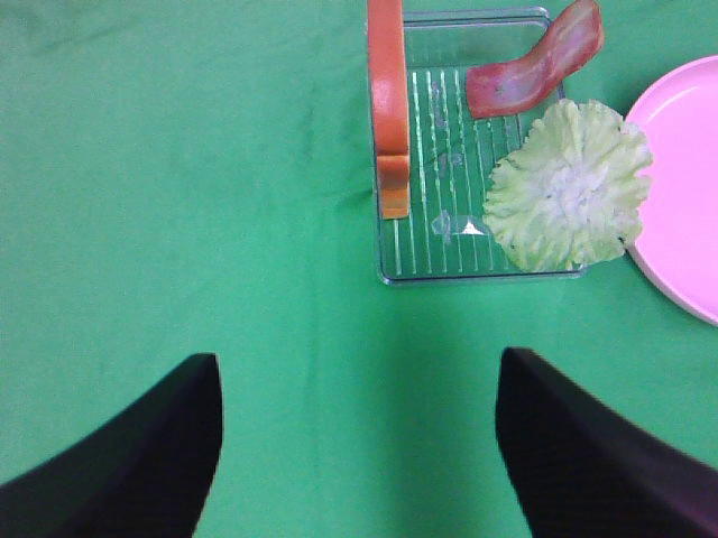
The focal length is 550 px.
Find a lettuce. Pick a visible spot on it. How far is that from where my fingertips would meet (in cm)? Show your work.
Where the fingertips would meet: at (356, 389), depth ≈ 12.1 cm
Lettuce: at (567, 185), depth ≈ 36.4 cm
Forward = object depth − fingertip depth = 36.4 − 12.1 = 24.3 cm
Right of the fingertips ≈ 13.7 cm
Down from the fingertips ≈ -7.0 cm
Distance = √(forward² + right² + down²) = √(24.3² + 13.7² + (-7.0)²) = 28.8 cm
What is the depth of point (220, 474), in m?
0.363
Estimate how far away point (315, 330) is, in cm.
38.6
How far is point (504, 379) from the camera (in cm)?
11.5
